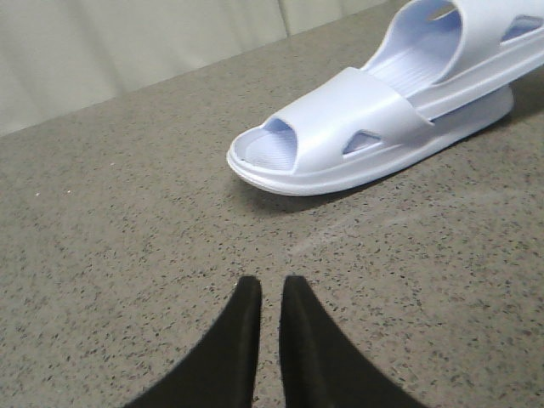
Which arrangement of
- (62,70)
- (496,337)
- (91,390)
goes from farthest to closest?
(62,70)
(91,390)
(496,337)

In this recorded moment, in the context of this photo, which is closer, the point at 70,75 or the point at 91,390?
the point at 91,390

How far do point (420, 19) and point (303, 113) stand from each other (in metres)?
0.129

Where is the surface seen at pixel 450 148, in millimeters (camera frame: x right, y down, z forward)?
(135, -29, 320)

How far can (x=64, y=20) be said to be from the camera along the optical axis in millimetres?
502

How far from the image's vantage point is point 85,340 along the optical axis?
0.248 meters

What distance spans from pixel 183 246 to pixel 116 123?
0.846 ft

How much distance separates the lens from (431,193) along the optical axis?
28.5 centimetres

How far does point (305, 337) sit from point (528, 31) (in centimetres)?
28.9

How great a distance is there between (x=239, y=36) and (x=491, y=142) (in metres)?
0.388

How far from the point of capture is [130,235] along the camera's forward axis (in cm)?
31.7

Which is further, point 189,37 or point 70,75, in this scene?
point 189,37

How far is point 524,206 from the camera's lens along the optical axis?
26.0 centimetres

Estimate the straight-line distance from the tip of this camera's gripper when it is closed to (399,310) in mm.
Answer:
128

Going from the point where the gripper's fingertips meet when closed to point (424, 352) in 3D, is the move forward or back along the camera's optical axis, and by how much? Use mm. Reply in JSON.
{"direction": "forward", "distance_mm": 85}

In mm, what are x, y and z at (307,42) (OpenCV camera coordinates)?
(48, -200, 579)

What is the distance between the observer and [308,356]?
7.6 centimetres

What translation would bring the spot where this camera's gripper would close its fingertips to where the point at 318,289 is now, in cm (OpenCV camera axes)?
(2.7, 2.6, 12.5)

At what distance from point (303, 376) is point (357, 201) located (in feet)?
0.740

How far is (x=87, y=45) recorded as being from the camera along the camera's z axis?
526mm

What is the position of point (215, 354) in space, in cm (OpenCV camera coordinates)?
(-1.0, 3.0, 7.5)

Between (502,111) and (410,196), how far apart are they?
0.109 m

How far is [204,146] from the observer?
40.5 cm

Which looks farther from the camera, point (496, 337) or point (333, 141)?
point (333, 141)

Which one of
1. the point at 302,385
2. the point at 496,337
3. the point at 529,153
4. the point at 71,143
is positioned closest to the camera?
the point at 302,385

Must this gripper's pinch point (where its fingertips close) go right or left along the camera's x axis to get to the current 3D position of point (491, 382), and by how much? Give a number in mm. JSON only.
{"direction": "right", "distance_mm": 96}

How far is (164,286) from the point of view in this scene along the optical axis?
0.268 metres
